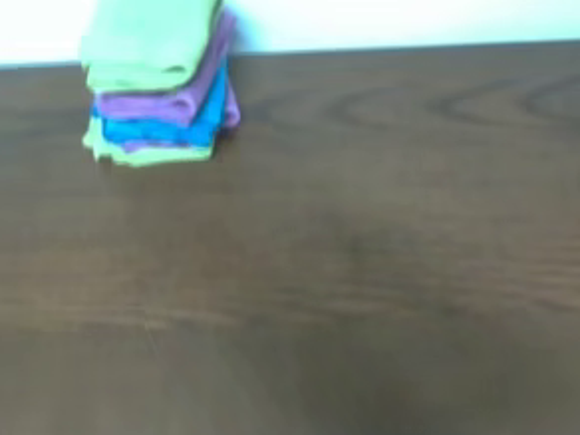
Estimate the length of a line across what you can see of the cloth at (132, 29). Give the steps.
Real size: about 10.7 cm
Edges: (90, 26), (209, 37)
Size in the image = sqrt((209 - 90)^2 + (37 - 26)^2) = 120 px
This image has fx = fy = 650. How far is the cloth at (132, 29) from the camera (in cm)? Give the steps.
Distance from the camera = focal length * real size / size in the image = 650 * 10.7 / 120 = 58.0 cm
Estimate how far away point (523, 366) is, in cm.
50.3
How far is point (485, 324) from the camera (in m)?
0.526
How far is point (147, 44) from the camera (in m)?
0.557
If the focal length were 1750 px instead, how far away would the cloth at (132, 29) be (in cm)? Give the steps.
Distance from the camera = focal length * real size / size in the image = 1750 * 10.7 / 120 = 156.0 cm
